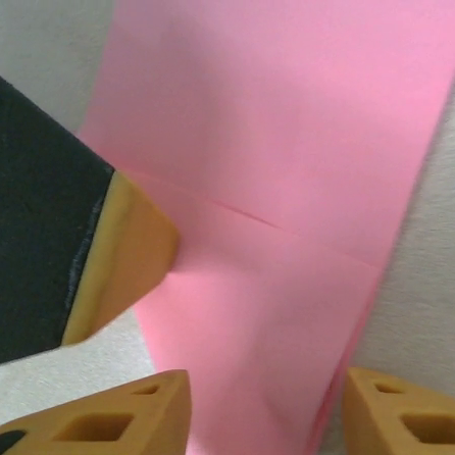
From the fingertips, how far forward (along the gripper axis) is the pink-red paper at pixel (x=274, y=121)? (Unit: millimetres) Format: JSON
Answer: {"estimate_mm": 37}
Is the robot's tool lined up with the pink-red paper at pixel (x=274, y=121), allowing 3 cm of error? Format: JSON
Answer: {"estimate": false}
